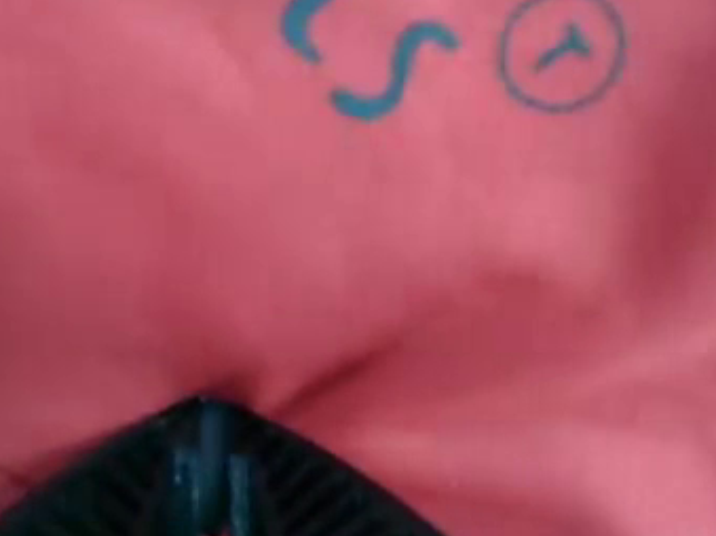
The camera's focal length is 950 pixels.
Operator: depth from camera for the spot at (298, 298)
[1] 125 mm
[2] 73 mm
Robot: 1
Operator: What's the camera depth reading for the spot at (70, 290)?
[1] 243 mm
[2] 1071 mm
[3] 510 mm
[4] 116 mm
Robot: 4
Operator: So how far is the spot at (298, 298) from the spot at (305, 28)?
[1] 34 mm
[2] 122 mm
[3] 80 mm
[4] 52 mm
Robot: 1
